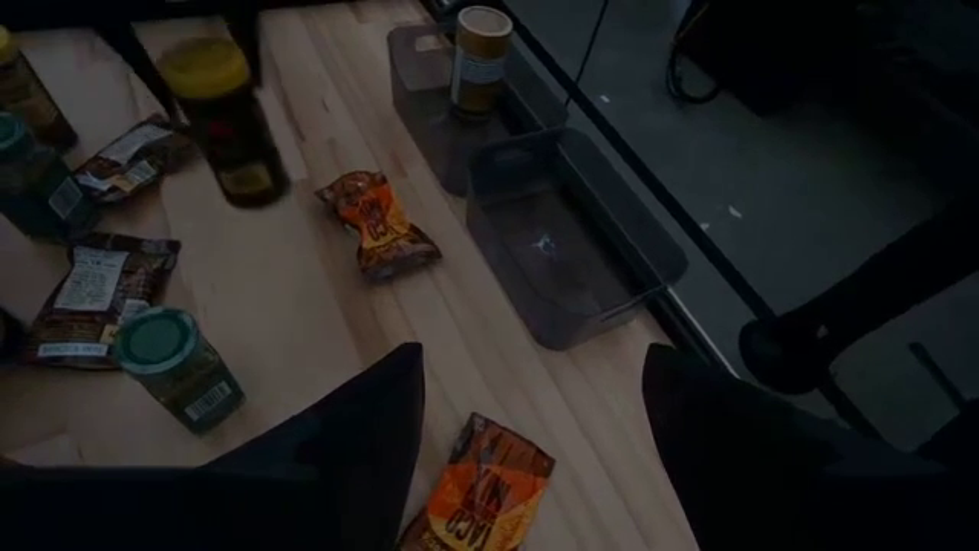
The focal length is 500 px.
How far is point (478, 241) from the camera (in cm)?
48.9
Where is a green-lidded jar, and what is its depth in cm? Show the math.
Location: (164, 354)
Opposite edges: (153, 393), (206, 340)
Size in the image = sqrt((206 - 153)^2 + (393 - 340)^2) = 75 px
Physical size: about 4.2 cm
Depth = focal length * physical size / size in the image = 500 * 4.2 / 75 = 28.0 cm
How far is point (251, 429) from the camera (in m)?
0.37
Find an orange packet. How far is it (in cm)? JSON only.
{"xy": [481, 510], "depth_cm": 35.9}
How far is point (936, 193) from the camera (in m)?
2.18
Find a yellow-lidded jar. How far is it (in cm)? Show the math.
Location: (205, 74)
Opposite edges: (196, 138), (258, 105)
Size in the image = sqrt((258 - 196)^2 + (138 - 105)^2) = 70 px
Physical size: about 4.3 cm
Depth = focal length * physical size / size in the image = 500 * 4.3 / 70 = 30.7 cm
